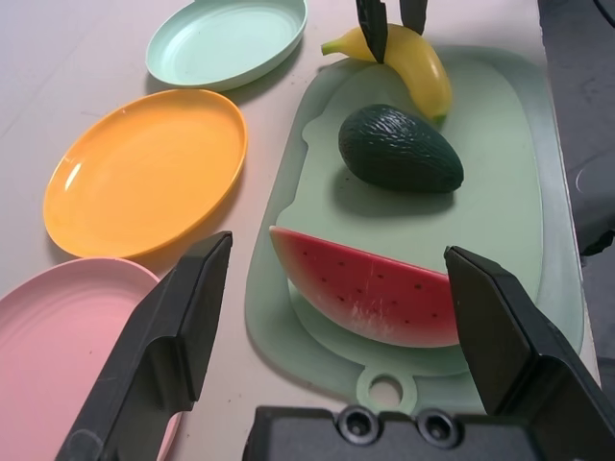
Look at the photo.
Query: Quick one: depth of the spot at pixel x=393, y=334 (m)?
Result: 0.211 meters
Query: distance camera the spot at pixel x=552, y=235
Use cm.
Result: 24.5 centimeters
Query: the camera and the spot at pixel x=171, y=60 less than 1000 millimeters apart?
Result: yes
